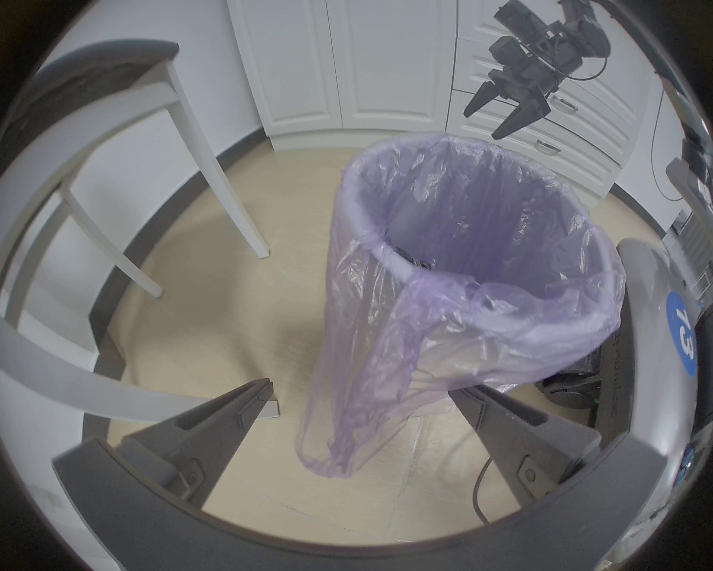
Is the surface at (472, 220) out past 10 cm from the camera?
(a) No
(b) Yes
b
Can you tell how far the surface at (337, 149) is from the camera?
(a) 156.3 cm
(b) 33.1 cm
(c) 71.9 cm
c
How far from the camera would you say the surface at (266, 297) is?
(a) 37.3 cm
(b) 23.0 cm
a
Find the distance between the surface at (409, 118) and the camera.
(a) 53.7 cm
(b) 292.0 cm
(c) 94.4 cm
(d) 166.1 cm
a
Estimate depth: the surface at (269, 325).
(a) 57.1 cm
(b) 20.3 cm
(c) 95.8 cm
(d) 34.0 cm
d
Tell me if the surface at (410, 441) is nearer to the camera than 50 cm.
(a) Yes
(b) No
a
